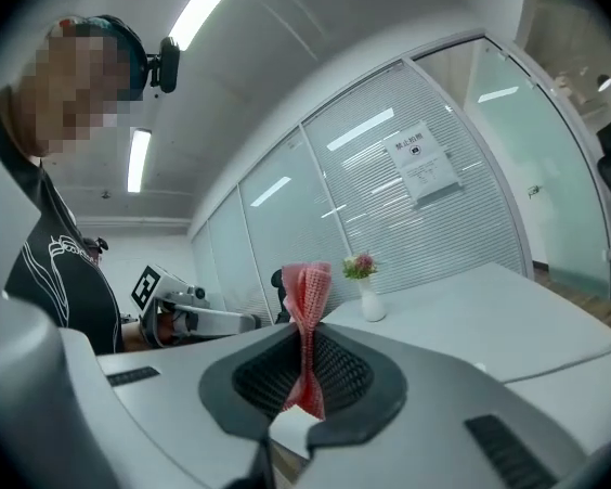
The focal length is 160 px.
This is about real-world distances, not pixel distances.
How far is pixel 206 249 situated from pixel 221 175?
4.566 feet

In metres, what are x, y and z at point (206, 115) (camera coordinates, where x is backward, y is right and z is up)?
(-1.919, -1.548, 1.981)

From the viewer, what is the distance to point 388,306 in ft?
2.53

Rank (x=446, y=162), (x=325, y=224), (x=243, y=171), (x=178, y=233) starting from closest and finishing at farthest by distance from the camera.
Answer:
1. (x=446, y=162)
2. (x=325, y=224)
3. (x=243, y=171)
4. (x=178, y=233)

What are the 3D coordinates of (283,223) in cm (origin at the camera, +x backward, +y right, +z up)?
(-161.5, -22.2, 20.6)

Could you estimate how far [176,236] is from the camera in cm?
322.0

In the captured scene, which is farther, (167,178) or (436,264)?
(167,178)

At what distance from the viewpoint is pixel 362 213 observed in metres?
1.14

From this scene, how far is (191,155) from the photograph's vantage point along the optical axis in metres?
2.41

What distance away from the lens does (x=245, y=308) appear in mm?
2113

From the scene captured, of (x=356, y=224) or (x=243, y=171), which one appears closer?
(x=356, y=224)

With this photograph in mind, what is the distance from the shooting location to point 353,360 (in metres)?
0.07

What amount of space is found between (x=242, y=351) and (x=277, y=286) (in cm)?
145.2

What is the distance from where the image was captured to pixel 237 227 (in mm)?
2114

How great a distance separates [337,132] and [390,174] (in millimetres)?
602

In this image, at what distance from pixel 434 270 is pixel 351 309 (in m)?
0.59

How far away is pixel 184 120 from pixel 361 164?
8.909 ft

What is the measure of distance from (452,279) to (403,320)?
1.512 ft

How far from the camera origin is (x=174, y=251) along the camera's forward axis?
10.218 feet

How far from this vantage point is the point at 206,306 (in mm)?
237

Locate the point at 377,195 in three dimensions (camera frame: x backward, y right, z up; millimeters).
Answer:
(-1068, 507, 346)

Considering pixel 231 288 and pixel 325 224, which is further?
pixel 231 288

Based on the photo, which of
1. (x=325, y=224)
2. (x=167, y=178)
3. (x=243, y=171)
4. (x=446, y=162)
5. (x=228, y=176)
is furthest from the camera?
(x=167, y=178)
